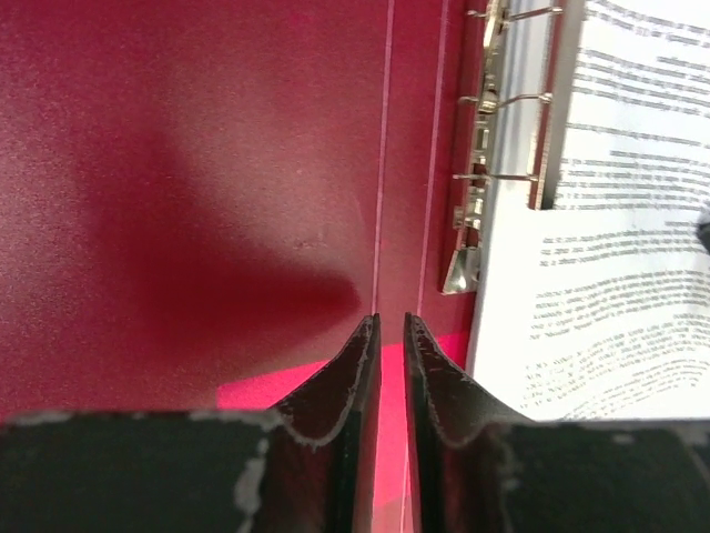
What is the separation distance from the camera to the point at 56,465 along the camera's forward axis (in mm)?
33

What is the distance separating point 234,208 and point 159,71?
0.123 ft

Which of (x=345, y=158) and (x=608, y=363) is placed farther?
(x=608, y=363)

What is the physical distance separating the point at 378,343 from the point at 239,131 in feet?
0.220

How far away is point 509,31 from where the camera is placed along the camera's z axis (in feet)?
0.481

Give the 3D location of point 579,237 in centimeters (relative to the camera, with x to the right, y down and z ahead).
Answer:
(9.4, -1.2, 19.2)

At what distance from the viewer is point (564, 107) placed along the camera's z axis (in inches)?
5.65

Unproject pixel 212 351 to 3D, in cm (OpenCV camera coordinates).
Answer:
(-4.1, 2.5, 14.5)

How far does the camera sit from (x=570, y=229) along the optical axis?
189mm

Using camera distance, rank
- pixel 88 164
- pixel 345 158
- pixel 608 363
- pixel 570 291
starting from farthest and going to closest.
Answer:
1. pixel 608 363
2. pixel 570 291
3. pixel 345 158
4. pixel 88 164

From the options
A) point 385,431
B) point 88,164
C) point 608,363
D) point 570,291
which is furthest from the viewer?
point 608,363

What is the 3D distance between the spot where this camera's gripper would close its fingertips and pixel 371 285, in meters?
0.019

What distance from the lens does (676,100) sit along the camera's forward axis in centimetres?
19.3

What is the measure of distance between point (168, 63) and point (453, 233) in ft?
0.323

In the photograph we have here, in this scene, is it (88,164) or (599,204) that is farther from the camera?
(599,204)

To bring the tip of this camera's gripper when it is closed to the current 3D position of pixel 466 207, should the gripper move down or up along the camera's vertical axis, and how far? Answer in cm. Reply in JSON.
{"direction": "up", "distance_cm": 3.9}

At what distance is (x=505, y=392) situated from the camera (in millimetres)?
197

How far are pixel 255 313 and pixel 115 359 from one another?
3.8 centimetres

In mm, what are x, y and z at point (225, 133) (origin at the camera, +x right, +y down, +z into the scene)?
(-34, -35, 130)

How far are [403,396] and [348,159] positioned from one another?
0.090m

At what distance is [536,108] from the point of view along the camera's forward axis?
0.151 m

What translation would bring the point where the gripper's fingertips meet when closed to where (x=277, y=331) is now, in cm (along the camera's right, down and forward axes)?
(-3.5, 0.1, 0.3)

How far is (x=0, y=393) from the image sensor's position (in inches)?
4.96

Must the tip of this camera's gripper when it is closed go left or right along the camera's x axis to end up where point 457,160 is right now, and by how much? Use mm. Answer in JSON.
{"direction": "right", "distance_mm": 23}

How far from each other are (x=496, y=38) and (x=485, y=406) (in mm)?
117

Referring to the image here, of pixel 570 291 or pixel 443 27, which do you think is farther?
pixel 570 291

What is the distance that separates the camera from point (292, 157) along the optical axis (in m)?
0.139
